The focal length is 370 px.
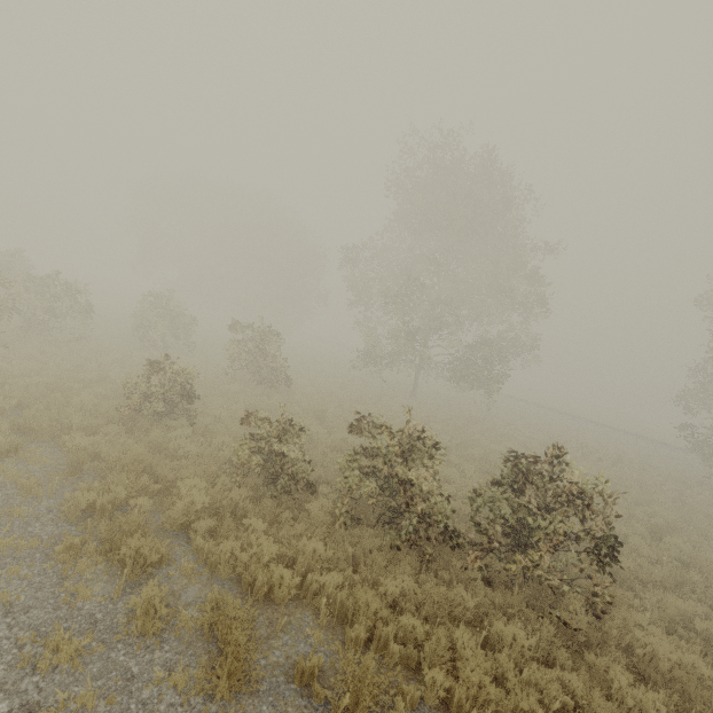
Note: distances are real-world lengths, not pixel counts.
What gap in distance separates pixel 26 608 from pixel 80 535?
3.96 ft

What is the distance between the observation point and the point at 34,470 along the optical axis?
7605 millimetres

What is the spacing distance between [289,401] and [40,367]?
9417 millimetres

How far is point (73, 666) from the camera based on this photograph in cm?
418

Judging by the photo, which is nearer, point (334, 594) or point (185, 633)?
point (185, 633)

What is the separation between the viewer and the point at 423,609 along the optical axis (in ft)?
20.9

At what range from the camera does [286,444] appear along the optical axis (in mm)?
8867

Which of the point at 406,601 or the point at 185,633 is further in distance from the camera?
the point at 406,601

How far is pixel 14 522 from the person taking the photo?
6106mm

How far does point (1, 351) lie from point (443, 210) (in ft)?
70.4

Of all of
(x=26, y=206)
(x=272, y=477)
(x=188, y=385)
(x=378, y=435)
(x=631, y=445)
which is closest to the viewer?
(x=378, y=435)

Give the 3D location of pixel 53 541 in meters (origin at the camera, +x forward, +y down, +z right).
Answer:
(5.91, 2.98, -4.87)

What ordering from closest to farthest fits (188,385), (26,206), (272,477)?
(272,477), (188,385), (26,206)

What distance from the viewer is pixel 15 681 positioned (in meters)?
3.93

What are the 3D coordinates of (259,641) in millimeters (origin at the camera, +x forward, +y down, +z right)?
(4751, 3679, -1248)

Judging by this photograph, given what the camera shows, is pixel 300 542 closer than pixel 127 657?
No

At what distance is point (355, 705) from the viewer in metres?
4.44

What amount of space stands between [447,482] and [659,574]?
226 inches

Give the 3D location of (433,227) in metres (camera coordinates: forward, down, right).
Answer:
(22.14, -7.80, 4.69)

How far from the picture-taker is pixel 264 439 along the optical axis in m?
8.62

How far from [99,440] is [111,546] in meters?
4.05
